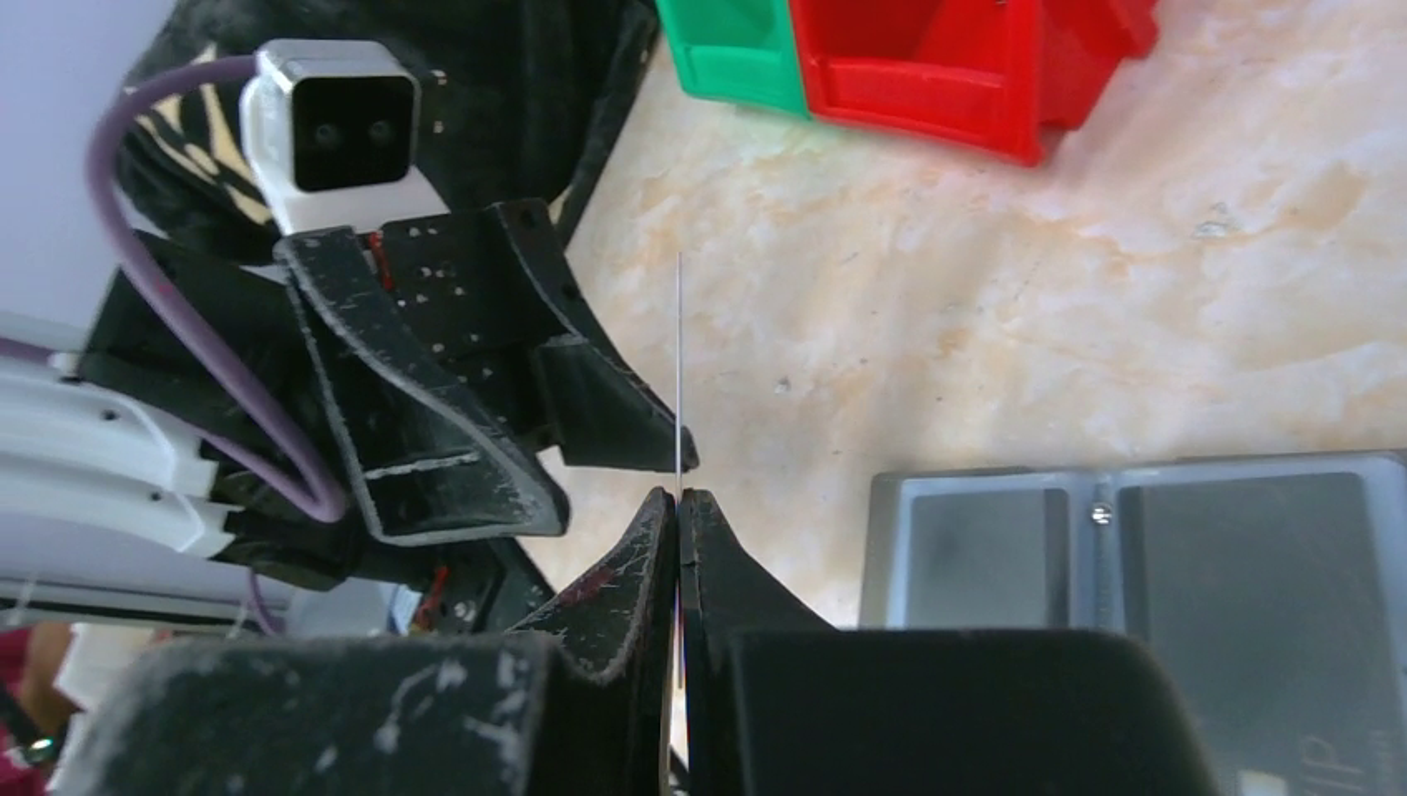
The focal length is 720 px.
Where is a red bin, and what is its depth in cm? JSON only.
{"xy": [969, 73], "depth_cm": 24.3}
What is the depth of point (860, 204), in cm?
32.7
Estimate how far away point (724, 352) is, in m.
0.37
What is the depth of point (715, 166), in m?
0.42
